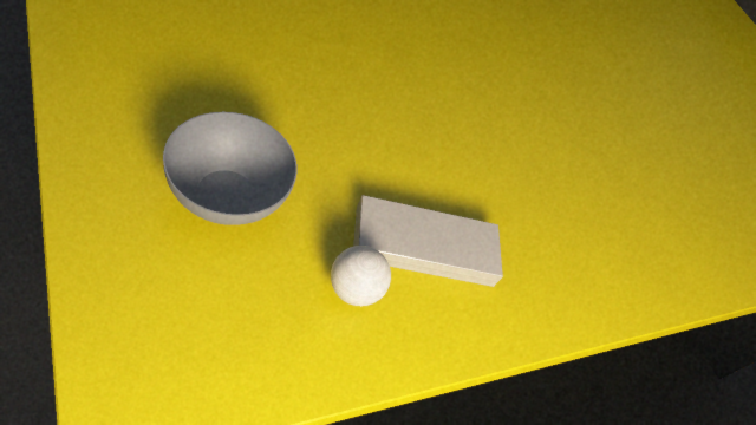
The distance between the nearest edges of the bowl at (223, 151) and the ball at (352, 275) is 85 mm.
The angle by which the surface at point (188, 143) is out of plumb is 28 deg.
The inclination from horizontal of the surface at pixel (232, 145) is 50 deg.
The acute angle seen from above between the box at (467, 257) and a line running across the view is 3 deg.
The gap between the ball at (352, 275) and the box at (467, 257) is 7 mm.
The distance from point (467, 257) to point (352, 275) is 168 mm.
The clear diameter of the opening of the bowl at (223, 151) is 143 mm.
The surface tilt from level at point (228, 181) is 0 deg.
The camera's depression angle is 51 deg.
